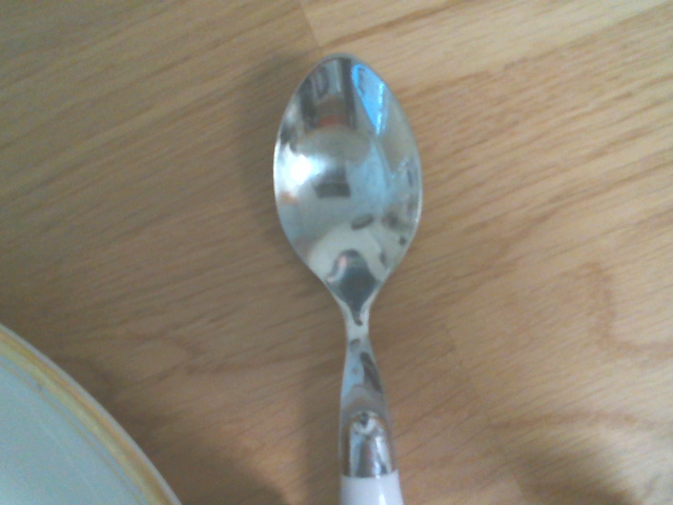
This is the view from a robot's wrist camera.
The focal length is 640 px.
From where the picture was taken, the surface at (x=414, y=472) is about 15.5 cm away.
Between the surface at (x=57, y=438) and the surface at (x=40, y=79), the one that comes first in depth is the surface at (x=57, y=438).
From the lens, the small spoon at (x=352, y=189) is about 14.9 cm away.
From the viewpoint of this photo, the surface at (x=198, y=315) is 15.9 cm away.
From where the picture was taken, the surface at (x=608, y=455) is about 15.6 cm away.
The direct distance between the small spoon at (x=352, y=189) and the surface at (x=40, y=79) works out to 8.5 cm.
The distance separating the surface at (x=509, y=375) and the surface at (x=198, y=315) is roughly 7.8 cm.
